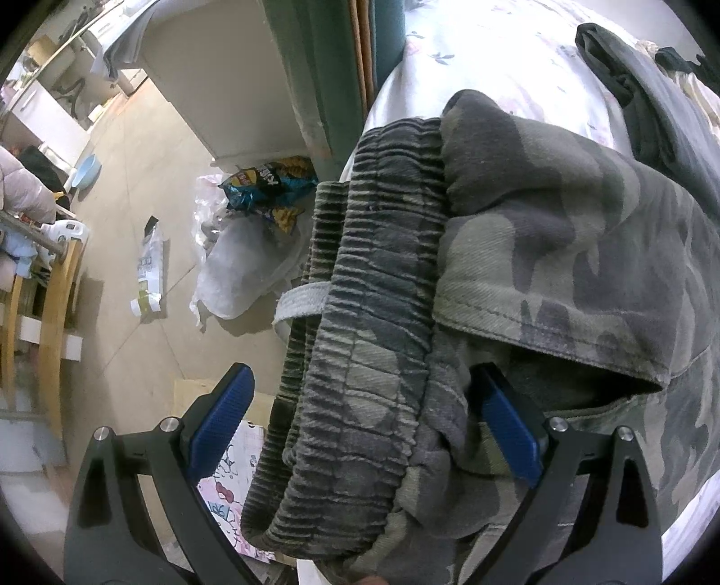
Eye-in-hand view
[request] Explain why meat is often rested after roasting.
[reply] Resting lets the juices settle back into the meat so that fewer run out when it is cut.
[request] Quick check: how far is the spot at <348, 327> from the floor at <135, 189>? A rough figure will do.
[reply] 1206 mm.
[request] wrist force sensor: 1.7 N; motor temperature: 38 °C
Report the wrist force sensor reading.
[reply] The wrist force sensor reads 1.7 N.
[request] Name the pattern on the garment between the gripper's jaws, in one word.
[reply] Camouflage
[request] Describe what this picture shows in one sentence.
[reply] A gripper with blue-padded jaws reaches toward a camouflage garment with an elastic waistband on a bed, with plastic bags and other litter on the tiled floor beside it.
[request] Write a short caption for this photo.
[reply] Gripper reaching for camouflage pants
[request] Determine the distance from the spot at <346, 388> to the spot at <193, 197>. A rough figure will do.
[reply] 875 mm.
